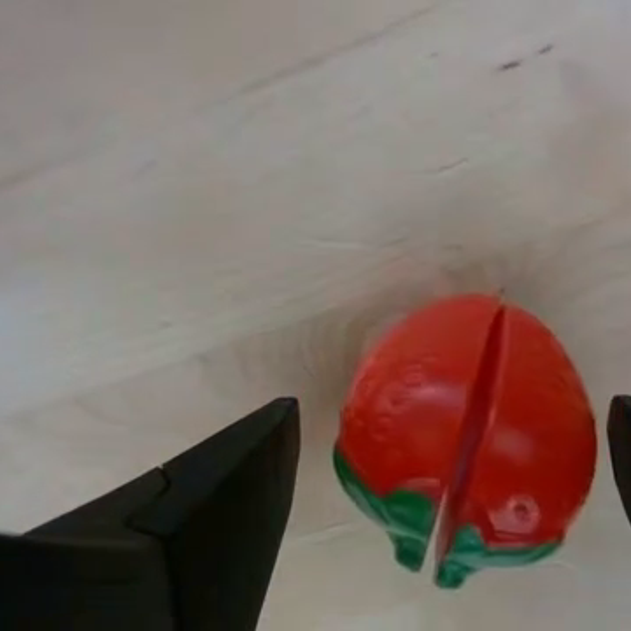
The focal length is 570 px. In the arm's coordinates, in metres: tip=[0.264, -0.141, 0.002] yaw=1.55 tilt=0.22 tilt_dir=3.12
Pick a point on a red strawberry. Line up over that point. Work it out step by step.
Red strawberry: at (468, 437)
Spot straight below the gripper: (440, 419)
Offset right in the image: about 0.003 m
Offset up in the image: about 0.003 m
Image right, in the arm's axes = (cos(yaw), sin(yaw)) = (cos(1.55), sin(1.55)) = (0.021, 1.000)
Image up, in the arm's axes = (-sin(yaw), cos(yaw)) = (-1.000, 0.021)
Move = offset right * image right + offset up * image up = 0.003 * (0.021, 1.000) + 0.003 * (-1.000, 0.021) = (-0.003, 0.003) m
New position = tip + move = (0.264, -0.141) + (-0.003, 0.003) = (0.261, -0.138) m
Length of the move = sqrt((-0.003)^2 + 0.003^2) = 0.004 m
Already lined up (within 0.02 m)? 0.004 < 0.02, so yes
